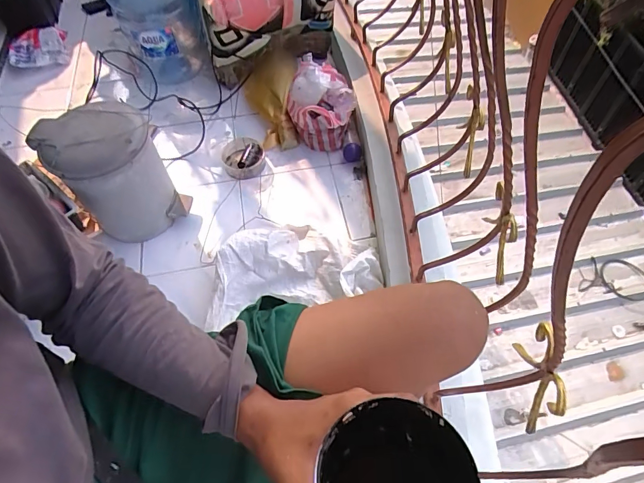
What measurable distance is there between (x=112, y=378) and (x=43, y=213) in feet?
0.539

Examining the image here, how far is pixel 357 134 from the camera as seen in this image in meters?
1.371

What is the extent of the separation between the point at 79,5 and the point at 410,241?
189.5cm

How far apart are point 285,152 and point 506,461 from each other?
5.228ft

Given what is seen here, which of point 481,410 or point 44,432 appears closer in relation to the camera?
point 44,432

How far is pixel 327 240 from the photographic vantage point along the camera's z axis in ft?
3.674

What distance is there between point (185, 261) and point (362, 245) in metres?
0.505

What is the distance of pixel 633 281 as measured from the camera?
2296 mm

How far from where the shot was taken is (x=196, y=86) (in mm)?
1539

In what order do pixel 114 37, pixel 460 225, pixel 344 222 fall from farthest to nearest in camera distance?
pixel 460 225, pixel 114 37, pixel 344 222

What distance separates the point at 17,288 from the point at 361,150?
44.21 inches

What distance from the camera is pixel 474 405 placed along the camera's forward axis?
0.933 metres

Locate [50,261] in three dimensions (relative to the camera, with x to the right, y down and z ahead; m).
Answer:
(-0.211, 0.015, 0.318)

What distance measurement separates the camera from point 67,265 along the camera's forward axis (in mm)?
327

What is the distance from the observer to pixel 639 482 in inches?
67.52

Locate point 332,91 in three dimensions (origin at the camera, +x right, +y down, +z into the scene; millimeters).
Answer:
(32, -466, 1265)

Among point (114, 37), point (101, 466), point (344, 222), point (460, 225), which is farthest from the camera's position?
point (460, 225)

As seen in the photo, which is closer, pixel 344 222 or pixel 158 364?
pixel 158 364

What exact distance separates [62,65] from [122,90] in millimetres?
278

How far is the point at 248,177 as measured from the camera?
131.9 centimetres

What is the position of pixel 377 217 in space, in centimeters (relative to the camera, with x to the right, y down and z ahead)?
(15.4, -6.8, 113.8)

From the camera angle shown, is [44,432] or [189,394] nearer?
[44,432]

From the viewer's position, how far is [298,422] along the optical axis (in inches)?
11.92
